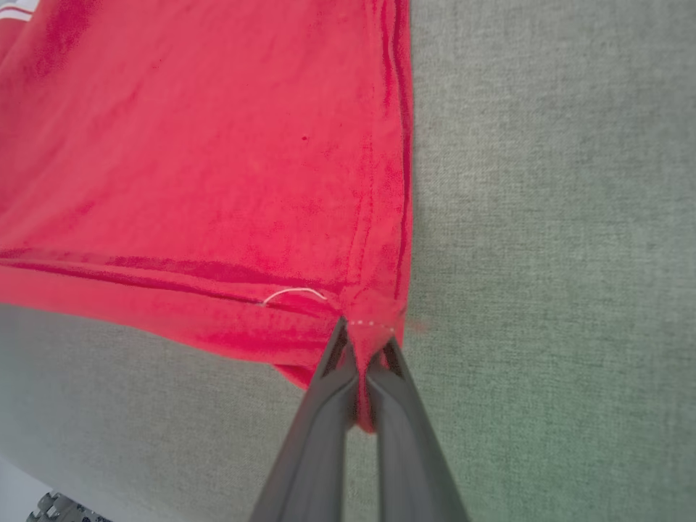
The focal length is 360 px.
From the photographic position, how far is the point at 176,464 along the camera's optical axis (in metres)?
0.19

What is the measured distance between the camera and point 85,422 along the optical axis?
0.23 metres

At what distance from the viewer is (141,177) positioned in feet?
0.78

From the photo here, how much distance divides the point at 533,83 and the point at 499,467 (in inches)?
6.35

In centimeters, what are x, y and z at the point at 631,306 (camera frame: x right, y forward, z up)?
(10.4, 12.4, -1.6)

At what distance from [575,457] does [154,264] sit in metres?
0.23

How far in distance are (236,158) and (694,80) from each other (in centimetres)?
21.4

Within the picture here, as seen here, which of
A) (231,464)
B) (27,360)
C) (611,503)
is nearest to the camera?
(611,503)

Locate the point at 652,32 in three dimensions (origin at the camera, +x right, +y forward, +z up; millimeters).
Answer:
(127, 146, 95)

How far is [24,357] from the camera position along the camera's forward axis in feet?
0.88

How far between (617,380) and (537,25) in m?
0.16

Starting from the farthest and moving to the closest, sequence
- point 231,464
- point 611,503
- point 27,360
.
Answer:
point 27,360
point 231,464
point 611,503

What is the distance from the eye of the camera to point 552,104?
153 mm

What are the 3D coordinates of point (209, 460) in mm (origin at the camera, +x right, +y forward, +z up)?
(-72, 182, -105)

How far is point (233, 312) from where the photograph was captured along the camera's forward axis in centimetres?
17.7

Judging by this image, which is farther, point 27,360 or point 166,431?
point 27,360

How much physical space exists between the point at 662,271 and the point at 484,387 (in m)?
0.08

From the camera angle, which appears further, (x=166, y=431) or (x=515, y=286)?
(x=166, y=431)

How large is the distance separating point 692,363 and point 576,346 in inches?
1.41

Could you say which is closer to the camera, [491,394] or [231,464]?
[491,394]

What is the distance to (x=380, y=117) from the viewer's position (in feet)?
0.59

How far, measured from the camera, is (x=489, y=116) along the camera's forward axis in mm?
161

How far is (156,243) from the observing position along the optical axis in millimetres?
222
